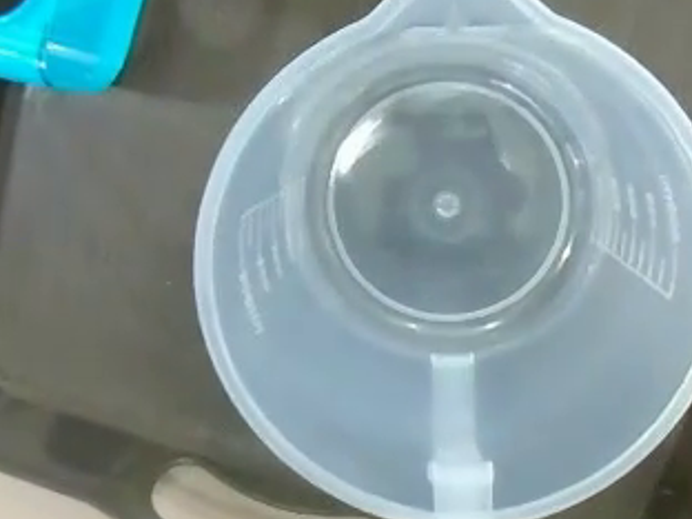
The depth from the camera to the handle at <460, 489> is 15.6 centimeters.
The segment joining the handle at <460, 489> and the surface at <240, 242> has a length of 6.6 centimeters.
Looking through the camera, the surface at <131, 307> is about 26.6 centimeters away.
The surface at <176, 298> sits 26.4 centimeters from the camera.
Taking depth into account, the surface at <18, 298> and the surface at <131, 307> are 4.4 centimeters apart.
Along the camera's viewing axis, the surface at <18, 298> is 27.0 centimeters out.
